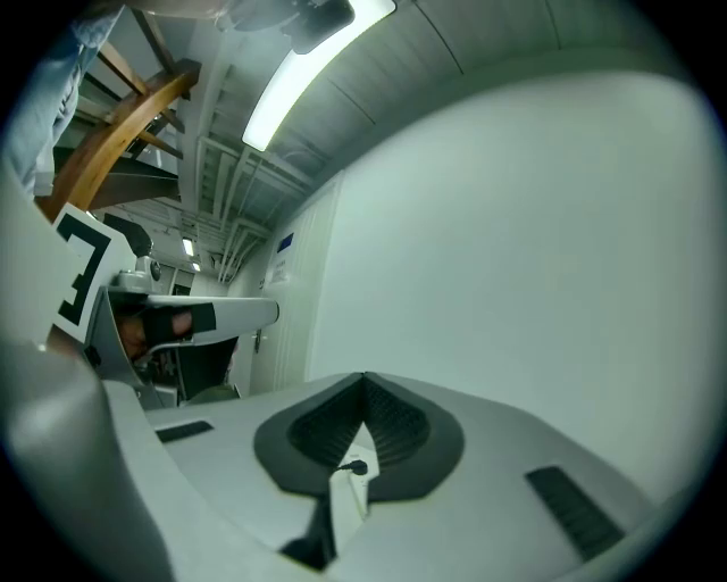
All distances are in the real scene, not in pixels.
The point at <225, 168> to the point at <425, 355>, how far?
About 1.822 m.
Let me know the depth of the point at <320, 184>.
About 1.188 m.
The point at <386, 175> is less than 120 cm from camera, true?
Yes.
